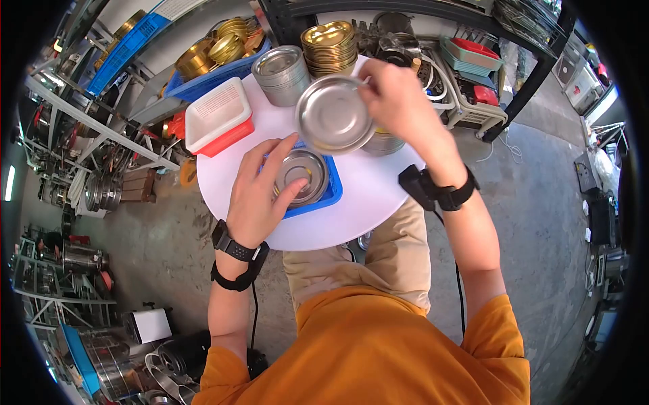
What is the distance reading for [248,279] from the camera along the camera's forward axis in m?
0.293

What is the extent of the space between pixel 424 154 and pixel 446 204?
0.230ft

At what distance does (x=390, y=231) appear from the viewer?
1.760 feet

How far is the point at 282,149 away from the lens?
24.2 centimetres

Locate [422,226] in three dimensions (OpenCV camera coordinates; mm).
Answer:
(287, 67, 523)

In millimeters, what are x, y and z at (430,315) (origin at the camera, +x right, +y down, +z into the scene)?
(618, 626, 905)

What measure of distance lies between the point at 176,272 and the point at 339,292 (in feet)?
4.612

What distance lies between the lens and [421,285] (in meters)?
0.447

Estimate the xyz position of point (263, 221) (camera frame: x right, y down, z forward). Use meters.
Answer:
(-0.070, 0.024, 0.254)

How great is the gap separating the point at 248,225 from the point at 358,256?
82.3 cm

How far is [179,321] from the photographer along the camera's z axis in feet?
3.791

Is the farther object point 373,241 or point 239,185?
point 373,241

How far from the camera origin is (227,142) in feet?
1.467

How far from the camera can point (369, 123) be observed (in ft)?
0.842

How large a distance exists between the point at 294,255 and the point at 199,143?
1.298ft

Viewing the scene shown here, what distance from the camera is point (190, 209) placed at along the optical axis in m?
1.386

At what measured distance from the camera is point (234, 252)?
0.810 feet

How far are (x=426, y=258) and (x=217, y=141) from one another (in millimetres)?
580

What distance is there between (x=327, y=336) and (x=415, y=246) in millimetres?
310
